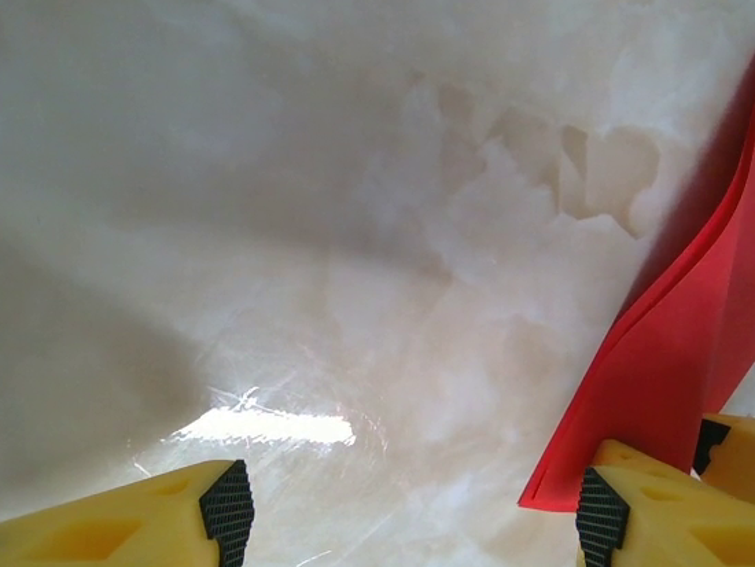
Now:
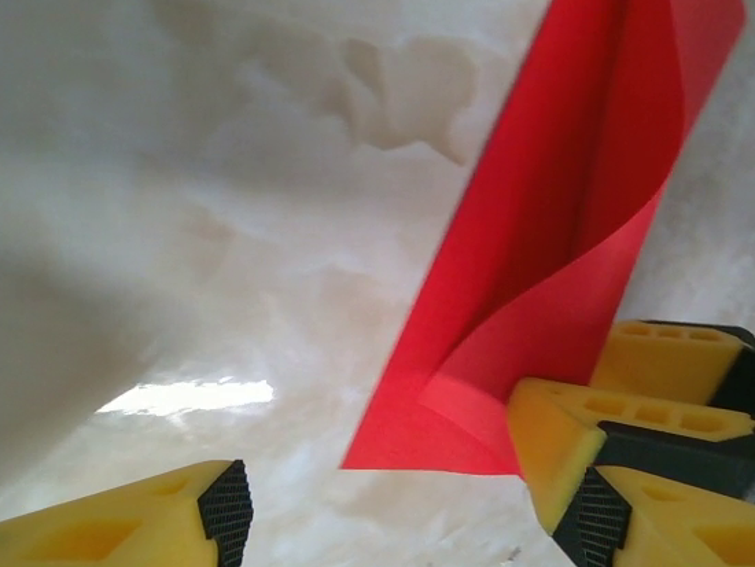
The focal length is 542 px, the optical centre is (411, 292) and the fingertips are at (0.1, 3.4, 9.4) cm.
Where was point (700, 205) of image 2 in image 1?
out of view
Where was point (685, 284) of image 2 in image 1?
out of view
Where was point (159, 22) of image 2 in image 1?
[439, 107]
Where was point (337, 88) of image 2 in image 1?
[551, 165]
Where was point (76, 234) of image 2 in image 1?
[348, 273]
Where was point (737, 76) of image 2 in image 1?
out of view
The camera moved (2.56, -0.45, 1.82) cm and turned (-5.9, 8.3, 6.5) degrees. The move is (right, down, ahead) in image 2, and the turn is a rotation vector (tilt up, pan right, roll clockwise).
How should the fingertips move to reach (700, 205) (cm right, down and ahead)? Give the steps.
Same point in image 1: out of view, so can't triangulate
Depth by eye ~ 25.5 cm
Right of the camera ~ 13.8 cm
Down from the camera ~ -4.2 cm
From the fingertips = (right, down, depth) - fingertips = (13.8, -4.2, 25.5) - (0.1, 3.4, 9.4) = (13.7, -7.6, 16.1) cm
Between the fingers? no
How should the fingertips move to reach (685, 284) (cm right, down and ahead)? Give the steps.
Same point in image 1: out of view, so can't triangulate
Depth by eye ~ 27.5 cm
Right of the camera ~ 14.1 cm
Down from the camera ~ -0.4 cm
From the fingertips = (right, down, depth) - fingertips = (14.1, -0.4, 27.5) - (0.1, 3.4, 9.4) = (14.0, -3.8, 18.1) cm
Between the fingers? no
